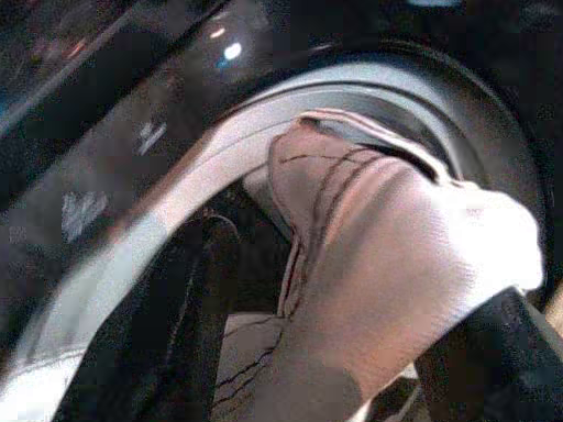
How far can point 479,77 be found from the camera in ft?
1.121

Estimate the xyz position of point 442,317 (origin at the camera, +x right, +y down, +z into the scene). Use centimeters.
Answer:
(2.3, 1.5, 6.4)

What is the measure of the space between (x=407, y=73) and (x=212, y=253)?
318 millimetres

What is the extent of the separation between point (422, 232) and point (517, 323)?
0.68 inches

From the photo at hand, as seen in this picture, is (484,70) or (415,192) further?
(484,70)

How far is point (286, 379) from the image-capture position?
76 millimetres

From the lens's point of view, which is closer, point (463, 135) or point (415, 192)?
point (415, 192)

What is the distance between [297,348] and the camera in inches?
3.01

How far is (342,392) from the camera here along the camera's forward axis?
0.070 meters

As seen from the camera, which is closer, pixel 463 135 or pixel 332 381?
pixel 332 381

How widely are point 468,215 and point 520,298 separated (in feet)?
0.045

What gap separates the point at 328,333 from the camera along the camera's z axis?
7.3cm

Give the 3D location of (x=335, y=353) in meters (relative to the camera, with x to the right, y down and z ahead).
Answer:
(0.008, 0.022, 0.070)

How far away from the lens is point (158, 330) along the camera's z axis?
68 mm

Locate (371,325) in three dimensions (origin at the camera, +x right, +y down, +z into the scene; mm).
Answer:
(13, 17, 68)

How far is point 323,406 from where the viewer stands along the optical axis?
0.073 meters

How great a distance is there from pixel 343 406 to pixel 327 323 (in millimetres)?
13

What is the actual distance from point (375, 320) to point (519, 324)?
1.9 cm

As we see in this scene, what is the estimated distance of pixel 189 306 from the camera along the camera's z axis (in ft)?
0.235

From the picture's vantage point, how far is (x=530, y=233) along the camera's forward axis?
0.072m
